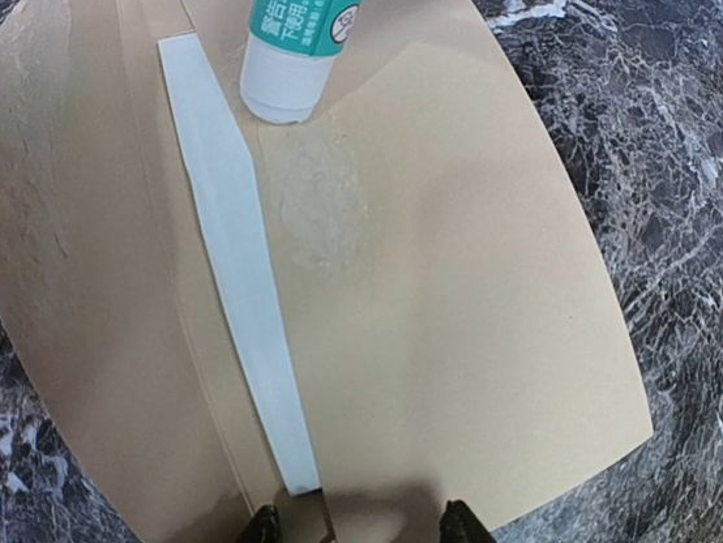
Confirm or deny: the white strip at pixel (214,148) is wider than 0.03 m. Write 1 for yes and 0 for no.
0

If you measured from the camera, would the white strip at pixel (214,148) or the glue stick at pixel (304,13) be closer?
That would be the glue stick.

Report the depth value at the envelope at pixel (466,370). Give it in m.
That's 0.104 m.

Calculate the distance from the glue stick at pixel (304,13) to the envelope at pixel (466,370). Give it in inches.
The distance is about 3.4 in.

